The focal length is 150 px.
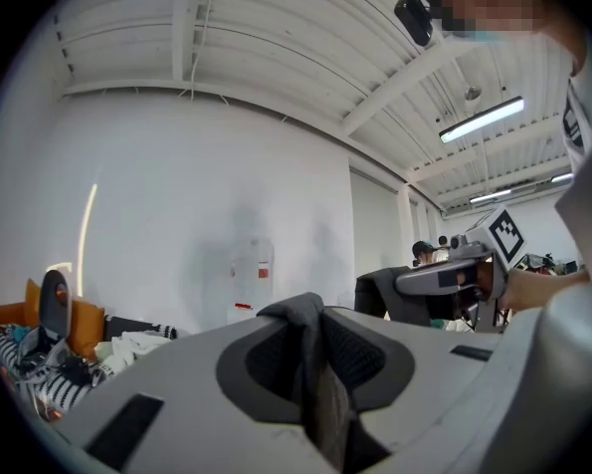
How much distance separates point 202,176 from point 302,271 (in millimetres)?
1144

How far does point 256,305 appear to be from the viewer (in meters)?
0.845

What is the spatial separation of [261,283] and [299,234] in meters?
0.611

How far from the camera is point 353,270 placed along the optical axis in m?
1.591

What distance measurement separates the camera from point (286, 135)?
4.701 feet

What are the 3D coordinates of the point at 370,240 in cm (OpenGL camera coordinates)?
(107.5, -5.2, -201.9)

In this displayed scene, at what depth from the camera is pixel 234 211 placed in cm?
111.2

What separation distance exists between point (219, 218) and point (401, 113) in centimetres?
229.1

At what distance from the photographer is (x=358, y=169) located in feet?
6.885

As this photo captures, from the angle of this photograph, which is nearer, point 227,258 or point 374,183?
point 227,258

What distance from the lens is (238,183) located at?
1153mm

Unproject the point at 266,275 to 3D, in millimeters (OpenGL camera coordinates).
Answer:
(-185, -238, -906)

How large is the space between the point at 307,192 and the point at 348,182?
0.675m

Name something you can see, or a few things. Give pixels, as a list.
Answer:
- dark grey shoulder strap (316, 382)

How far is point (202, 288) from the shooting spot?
934 mm

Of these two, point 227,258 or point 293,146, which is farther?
point 293,146

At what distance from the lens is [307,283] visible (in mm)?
1304

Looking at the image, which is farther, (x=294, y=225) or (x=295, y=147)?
(x=295, y=147)
